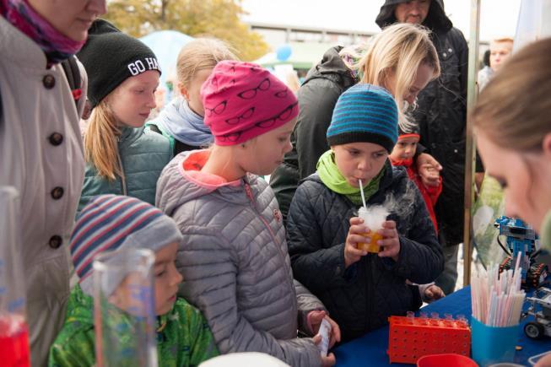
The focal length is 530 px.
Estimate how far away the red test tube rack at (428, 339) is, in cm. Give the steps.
Edge pixels: (387, 339), (470, 339)
Actual size ≈ 22.7 cm
Size in pixels = 470 − 387 = 83 px
Depth = focal length × actual size ÷ size in pixels = 530 × 22.7 ÷ 83 = 145.0 cm
